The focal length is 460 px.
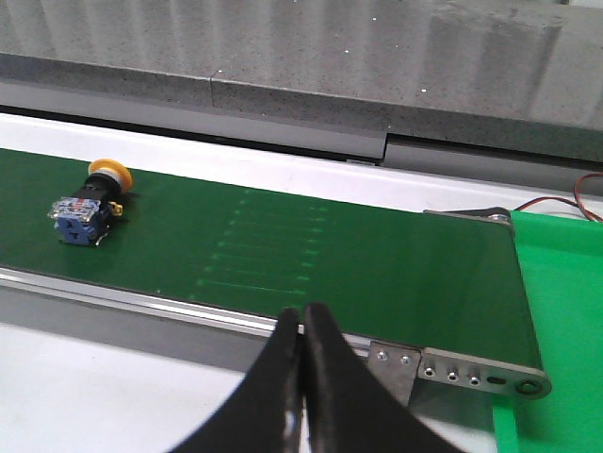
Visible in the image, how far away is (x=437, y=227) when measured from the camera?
1.326 ft

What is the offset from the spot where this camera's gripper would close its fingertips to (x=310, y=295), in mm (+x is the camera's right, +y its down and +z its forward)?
(6, 27, 223)

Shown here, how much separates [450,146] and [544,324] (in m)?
0.256

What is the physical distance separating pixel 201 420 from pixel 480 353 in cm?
20.1

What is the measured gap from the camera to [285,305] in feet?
1.089

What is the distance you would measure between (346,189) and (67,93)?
1.305ft

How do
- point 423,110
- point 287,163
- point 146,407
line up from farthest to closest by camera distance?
point 287,163, point 423,110, point 146,407

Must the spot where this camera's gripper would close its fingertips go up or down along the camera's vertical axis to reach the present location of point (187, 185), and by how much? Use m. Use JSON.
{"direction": "up", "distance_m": 0.060}

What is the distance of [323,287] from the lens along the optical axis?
1.137ft

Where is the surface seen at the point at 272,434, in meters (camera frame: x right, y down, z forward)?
(-0.004, 0.030, 0.064)

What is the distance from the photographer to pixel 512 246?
38.9 cm

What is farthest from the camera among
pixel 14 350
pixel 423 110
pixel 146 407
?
pixel 423 110

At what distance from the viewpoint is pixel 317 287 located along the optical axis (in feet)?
1.136

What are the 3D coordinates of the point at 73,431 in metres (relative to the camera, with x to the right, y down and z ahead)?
(-0.159, 0.152, 0.329)

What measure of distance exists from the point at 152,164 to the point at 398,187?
0.314 m

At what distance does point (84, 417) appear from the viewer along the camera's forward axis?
0.337 m

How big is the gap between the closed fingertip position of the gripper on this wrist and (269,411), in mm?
47

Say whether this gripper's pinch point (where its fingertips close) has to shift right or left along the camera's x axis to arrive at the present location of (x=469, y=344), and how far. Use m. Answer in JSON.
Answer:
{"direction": "right", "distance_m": 0.110}

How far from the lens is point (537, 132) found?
1.735 feet

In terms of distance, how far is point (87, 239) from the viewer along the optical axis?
1.192 feet

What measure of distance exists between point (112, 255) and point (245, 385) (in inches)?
12.44

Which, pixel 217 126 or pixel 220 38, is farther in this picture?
pixel 220 38

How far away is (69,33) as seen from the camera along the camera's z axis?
2.255ft

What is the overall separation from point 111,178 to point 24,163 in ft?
0.419

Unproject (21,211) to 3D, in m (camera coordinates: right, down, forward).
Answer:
(-0.237, -0.003, 0.400)

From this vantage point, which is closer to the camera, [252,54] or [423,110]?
[423,110]

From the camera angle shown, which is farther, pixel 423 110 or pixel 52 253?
pixel 423 110
